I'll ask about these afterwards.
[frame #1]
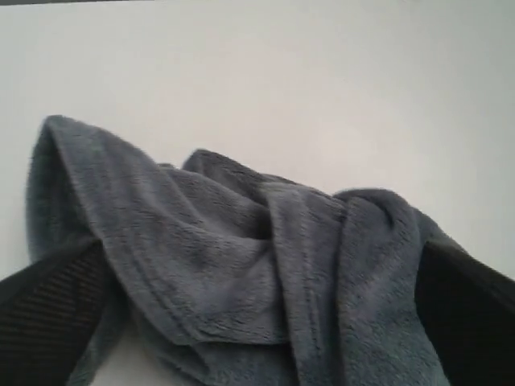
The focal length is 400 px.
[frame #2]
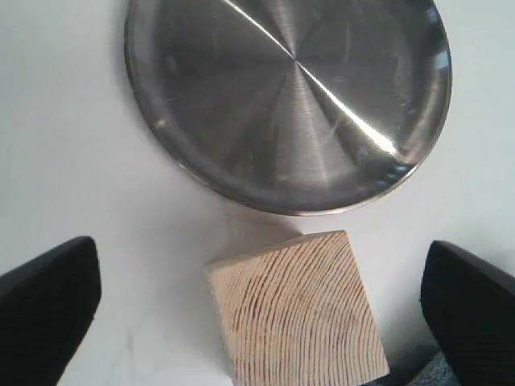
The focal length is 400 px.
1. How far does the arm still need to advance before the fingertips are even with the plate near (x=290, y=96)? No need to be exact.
About 221 mm.
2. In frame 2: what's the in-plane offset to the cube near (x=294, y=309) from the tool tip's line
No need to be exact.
The offset is 19 mm to the right and 65 mm down.
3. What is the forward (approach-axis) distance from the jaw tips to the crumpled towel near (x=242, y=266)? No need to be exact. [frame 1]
The crumpled towel near (x=242, y=266) is 104 mm ahead.
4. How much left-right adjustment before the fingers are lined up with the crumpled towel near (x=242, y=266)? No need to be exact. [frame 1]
For the crumpled towel near (x=242, y=266): 9 mm to the left.
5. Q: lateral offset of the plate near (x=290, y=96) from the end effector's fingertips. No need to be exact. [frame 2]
For the plate near (x=290, y=96): 28 mm to the right.
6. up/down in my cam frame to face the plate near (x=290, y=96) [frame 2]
Up from the camera's view.
